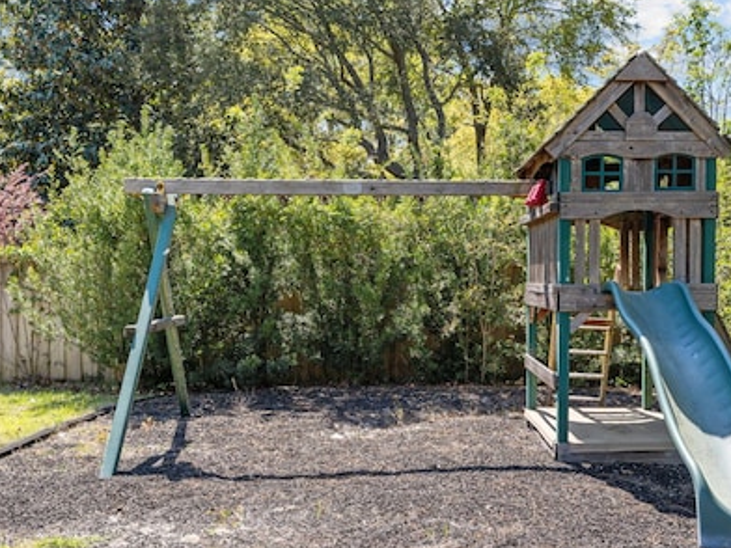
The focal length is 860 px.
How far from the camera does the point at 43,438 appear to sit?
6.61 meters

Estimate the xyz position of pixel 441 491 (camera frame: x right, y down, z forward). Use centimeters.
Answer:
(42, 121, 470)

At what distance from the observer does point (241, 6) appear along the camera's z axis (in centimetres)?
1440

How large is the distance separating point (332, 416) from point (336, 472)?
2.03 meters

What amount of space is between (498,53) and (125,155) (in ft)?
28.1

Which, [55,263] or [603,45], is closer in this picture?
[55,263]

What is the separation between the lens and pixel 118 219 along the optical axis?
8.60 meters

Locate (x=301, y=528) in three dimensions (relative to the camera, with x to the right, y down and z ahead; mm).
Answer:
(-316, 1256, 4209)

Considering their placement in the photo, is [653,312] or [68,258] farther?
[68,258]

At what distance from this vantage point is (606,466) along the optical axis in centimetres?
531

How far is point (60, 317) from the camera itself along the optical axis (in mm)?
9148

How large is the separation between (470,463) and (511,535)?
1559 mm

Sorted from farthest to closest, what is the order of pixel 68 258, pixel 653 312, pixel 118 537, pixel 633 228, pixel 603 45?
pixel 603 45, pixel 68 258, pixel 633 228, pixel 653 312, pixel 118 537

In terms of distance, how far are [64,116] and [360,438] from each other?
10418 millimetres

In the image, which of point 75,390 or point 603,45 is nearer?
point 75,390

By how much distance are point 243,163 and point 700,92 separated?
19.5ft

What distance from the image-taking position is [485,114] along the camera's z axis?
1545cm

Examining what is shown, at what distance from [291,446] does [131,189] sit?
92.9 inches

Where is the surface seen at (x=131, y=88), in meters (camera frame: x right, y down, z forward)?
(-3.84, -3.05, 14.77)

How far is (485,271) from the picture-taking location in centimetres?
893

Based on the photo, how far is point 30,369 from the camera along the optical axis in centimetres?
985

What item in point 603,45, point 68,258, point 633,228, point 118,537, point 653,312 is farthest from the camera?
point 603,45

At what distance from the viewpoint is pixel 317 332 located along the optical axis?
29.4ft
